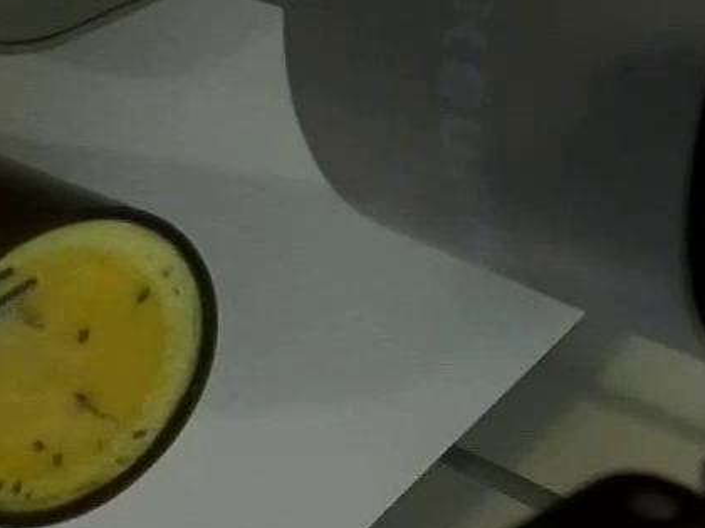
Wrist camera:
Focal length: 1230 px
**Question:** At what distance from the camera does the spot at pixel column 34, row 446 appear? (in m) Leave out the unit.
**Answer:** 0.360

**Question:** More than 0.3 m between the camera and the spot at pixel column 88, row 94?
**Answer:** Yes

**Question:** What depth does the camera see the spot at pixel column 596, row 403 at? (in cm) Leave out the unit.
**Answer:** 136.7

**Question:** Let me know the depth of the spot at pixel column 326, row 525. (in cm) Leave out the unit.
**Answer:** 65.7

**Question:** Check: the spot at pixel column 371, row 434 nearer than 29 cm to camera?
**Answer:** No

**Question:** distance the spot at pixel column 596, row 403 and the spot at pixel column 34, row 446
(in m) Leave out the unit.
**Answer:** 1.073

